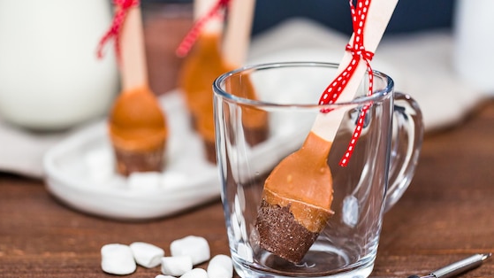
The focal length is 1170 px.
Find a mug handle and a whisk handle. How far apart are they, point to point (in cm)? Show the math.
Mug handle: at (404, 146), depth ~ 50.3 cm
Whisk handle: at (459, 266), depth ~ 48.2 cm
Difference in the image plane ~ 5.4 cm
Depth difference = 50.3 - 48.2 = 2.1 cm
Total distance = sqrt(difference in the image plane**2 + depth difference**2) = sqrt(5.4**2 + 2.1**2) = 5.8 cm
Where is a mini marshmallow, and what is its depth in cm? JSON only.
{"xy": [192, 248], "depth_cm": 50.3}
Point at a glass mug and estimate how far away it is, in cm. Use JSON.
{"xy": [351, 182], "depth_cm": 47.0}
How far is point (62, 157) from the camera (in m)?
0.601
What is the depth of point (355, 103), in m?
0.437
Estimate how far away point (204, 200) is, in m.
0.565
